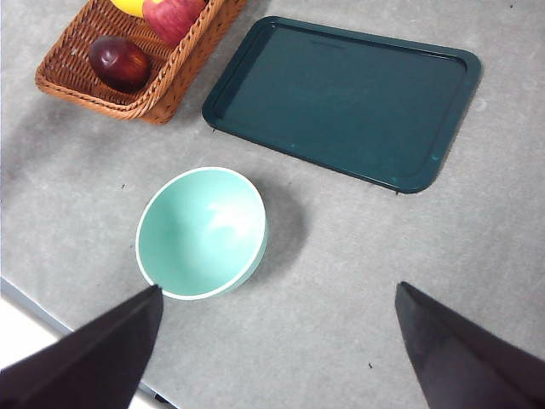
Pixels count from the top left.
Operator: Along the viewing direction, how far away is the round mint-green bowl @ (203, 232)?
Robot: ~0.390 metres
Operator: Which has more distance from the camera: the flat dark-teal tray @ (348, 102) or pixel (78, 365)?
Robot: the flat dark-teal tray @ (348, 102)
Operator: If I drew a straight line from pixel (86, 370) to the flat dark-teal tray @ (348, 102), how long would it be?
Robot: ~0.368 metres
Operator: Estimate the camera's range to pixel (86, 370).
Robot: ~0.082 metres
